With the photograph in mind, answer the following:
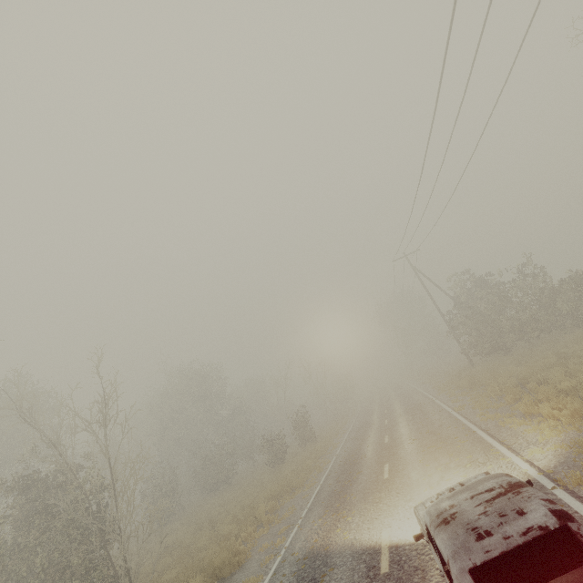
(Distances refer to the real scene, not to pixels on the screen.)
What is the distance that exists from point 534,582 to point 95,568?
15793 mm

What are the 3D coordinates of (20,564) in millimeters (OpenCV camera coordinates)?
(-11505, 11582, 12375)

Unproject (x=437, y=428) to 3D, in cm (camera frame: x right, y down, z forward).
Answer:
(656, 615, 1308)

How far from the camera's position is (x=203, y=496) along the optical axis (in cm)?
2927

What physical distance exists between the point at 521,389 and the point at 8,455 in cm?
3432

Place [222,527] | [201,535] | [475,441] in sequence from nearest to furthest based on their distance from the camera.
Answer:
1. [475,441]
2. [222,527]
3. [201,535]

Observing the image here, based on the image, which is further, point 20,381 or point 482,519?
point 20,381

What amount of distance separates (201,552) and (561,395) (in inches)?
607

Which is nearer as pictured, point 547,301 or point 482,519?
point 482,519

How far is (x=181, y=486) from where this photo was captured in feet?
91.8

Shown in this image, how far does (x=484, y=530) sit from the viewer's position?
3.18 metres

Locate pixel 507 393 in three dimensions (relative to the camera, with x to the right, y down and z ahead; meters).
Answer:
(9.13, 4.33, 12.30)

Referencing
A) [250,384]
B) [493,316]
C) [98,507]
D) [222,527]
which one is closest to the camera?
[98,507]

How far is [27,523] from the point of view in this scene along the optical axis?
40.6 feet

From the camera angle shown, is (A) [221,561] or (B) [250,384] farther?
(B) [250,384]

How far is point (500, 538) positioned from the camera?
3021mm

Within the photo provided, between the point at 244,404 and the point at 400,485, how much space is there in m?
27.8

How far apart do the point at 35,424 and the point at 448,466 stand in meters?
15.7

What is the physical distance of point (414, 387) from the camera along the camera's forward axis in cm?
3147

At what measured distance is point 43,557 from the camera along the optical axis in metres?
11.6

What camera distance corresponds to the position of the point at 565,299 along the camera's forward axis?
61.0 ft

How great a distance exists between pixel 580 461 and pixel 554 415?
2996 mm

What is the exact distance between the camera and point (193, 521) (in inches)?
799
